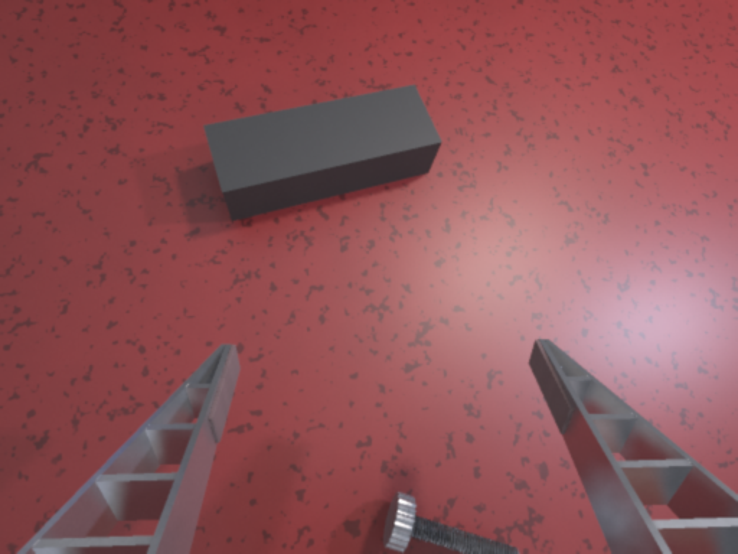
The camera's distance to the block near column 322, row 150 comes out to twenty-one centimetres.
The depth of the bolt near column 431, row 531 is seventeen centimetres.
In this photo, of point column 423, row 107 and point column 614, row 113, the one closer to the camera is point column 423, row 107.
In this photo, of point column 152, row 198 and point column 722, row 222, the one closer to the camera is point column 152, row 198.
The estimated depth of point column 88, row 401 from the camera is eighteen centimetres.
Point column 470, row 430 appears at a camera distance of nineteen centimetres.
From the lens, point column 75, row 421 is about eighteen centimetres away.
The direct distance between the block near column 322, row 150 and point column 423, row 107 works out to six centimetres.
